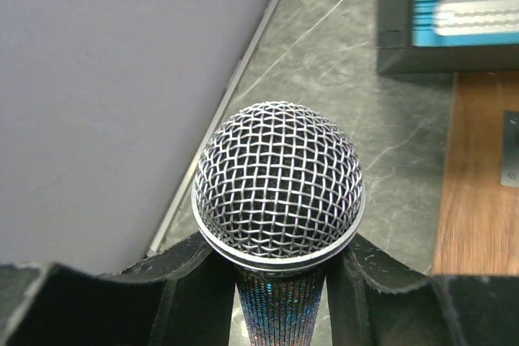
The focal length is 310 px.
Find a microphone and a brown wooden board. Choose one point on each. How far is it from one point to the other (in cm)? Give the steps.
Microphone: at (279, 190), depth ≈ 8.2 cm
Brown wooden board: at (516, 231), depth ≈ 36.4 cm
Offset in the image plane ≈ 27.0 cm
Depth offset = 36.4 − 8.2 = 28.2 cm
Straight-line distance = √(offset in the image plane² + depth offset²) = √(27.0² + 28.2²) = 39.0 cm
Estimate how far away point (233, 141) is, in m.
0.089
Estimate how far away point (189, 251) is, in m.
0.095
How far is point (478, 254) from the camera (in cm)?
36.4
